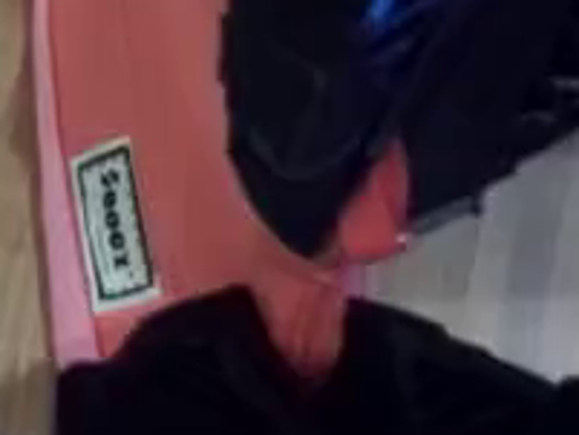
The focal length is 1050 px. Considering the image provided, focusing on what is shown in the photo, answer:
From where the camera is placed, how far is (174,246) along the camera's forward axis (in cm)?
19.9

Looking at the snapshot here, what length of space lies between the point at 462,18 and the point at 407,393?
0.061 meters

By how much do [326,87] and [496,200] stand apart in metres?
0.184

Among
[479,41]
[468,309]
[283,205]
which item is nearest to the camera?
[479,41]

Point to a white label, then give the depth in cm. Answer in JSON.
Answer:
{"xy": [108, 223], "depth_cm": 20.8}

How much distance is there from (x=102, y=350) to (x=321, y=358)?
0.160 ft

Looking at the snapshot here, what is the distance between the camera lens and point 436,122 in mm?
163

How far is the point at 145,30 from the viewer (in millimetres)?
207

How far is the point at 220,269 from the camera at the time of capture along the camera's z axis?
0.192m

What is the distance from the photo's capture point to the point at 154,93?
20.4 centimetres

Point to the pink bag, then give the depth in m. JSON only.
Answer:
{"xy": [122, 87], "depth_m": 0.208}

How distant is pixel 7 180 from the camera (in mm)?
271

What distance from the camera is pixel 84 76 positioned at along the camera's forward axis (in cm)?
21.5

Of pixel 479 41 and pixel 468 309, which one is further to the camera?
pixel 468 309

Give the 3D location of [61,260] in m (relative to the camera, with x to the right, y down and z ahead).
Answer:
(-0.047, 0.009, 0.215)

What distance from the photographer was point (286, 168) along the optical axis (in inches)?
7.03

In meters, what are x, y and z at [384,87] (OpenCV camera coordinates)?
(0.012, -0.017, 0.145)
